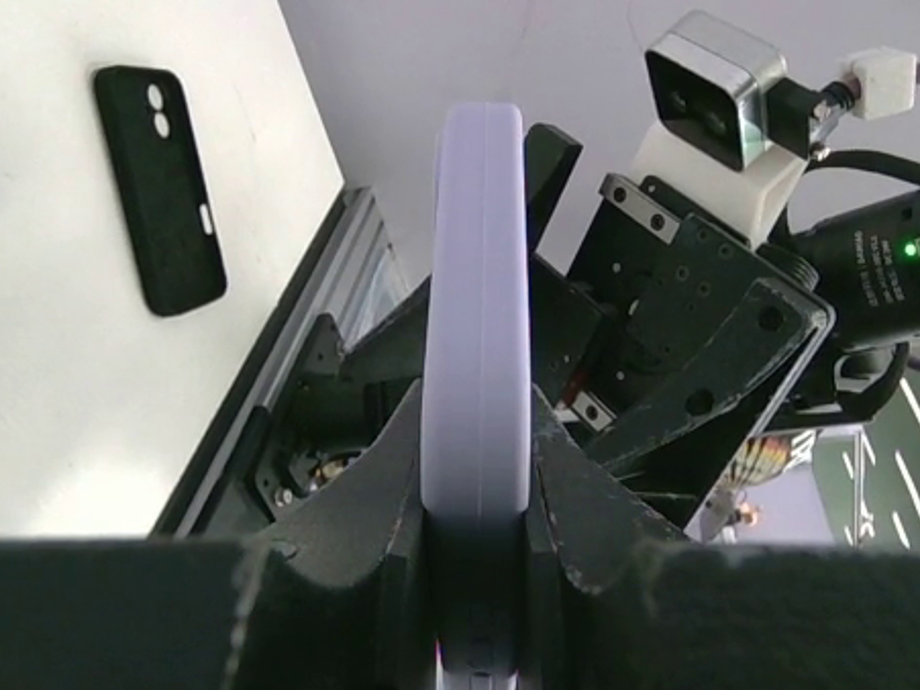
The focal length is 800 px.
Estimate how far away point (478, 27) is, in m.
0.75
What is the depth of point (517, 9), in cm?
73.6
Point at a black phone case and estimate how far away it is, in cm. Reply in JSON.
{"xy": [160, 172], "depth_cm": 48.8}
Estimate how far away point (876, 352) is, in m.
0.36
